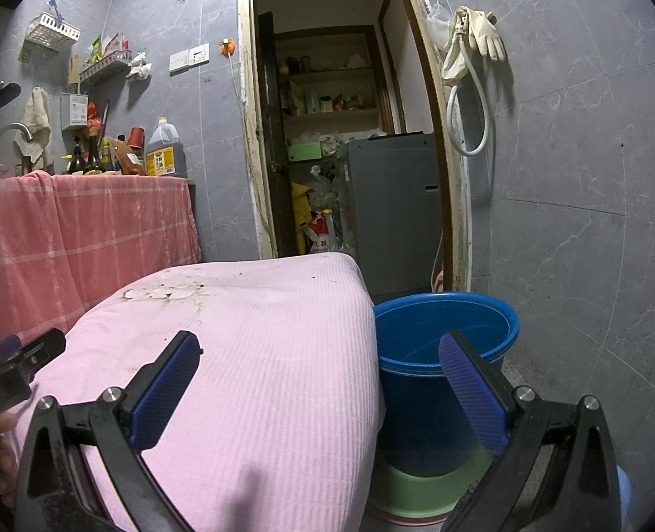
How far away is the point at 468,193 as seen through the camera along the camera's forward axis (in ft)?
2.91

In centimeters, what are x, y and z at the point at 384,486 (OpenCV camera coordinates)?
(10.7, 39.8, 38.0)

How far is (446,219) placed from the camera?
3.317 feet

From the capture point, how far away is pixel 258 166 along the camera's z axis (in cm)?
87.9

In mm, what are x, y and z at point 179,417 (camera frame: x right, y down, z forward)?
(-102, 108, 155)

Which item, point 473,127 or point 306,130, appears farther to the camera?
point 306,130

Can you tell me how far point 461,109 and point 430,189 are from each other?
50.5 cm

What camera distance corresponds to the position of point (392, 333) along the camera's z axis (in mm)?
516

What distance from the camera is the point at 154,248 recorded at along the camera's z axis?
613 millimetres

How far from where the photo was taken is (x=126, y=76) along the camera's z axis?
2.374ft

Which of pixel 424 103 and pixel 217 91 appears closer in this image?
pixel 217 91

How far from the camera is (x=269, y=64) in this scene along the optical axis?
1456 mm

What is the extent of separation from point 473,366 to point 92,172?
1057 millimetres

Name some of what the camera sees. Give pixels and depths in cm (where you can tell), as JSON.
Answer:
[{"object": "green basin", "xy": [421, 489]}, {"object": "open doorway", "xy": [344, 148], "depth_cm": 128.7}, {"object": "grey appliance", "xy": [389, 202], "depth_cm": 126.9}, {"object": "blue bucket", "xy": [438, 330]}]

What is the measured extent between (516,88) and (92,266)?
1154 mm

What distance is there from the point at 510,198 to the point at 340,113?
65.02 inches

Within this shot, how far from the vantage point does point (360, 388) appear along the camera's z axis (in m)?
0.22

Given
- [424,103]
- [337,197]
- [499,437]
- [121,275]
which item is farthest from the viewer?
[337,197]
